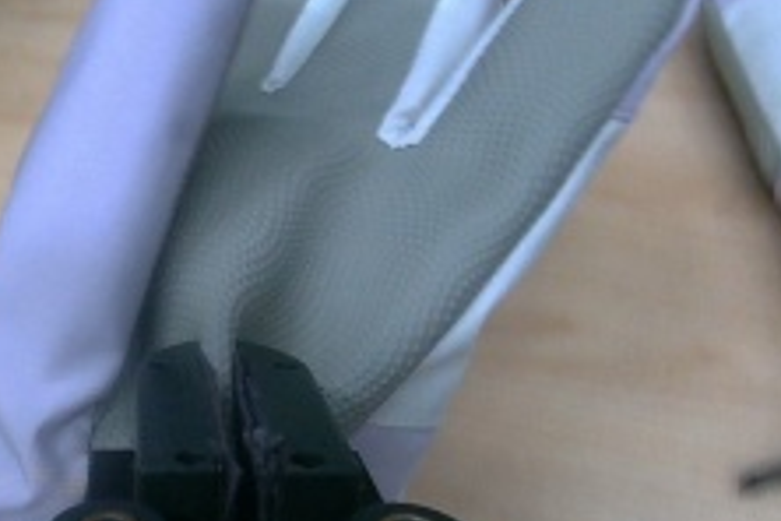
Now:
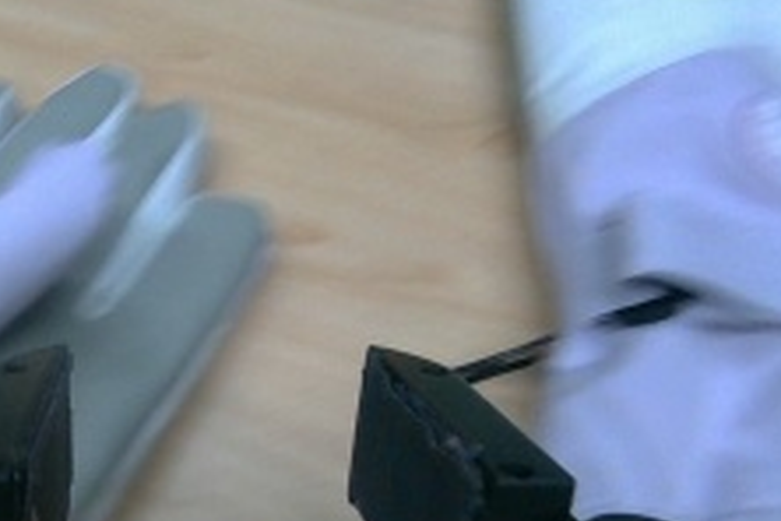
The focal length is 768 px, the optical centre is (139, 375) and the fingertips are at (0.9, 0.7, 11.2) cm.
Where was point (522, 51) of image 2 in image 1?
[761, 105]
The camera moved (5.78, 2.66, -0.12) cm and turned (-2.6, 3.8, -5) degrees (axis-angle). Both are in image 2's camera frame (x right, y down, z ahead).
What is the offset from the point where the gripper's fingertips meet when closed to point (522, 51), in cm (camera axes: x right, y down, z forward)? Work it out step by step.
Match in image 1: (761, 105)
Lens distortion: small
Without the rotation = (761, 105) rotated by (2.6, -3.8, 5) degrees = (711, 132)
Disparity in x = 711 − 522 = 189 px
Pixels from centre = 711 − 139 = 572 px
Depth = (focal length × move right − pixels from centre × move ahead) / disparity = (768 × 5.78 − 572 × (-0.12)) / 189 = (4439.04 − (-68.64)) / 189 = 4507.68 / 189 = 23.9 cm
Right of the camera = (x − centre x) × depth / focal length = (522 − 139) × 23.9 / 768 = 11.9 cm
Down from the camera = (y − centre y) × depth / focal length = (51 − 375) × 23.9 / 768 = -10.1 cm
From the fingertips = (right, down, depth) − fingertips = (11.9, -10.1, 23.9) − (0.9, 0.7, 11.2) = (11.0, -10.8, 12.7) cm
Would closing now pinch that exact spot? no
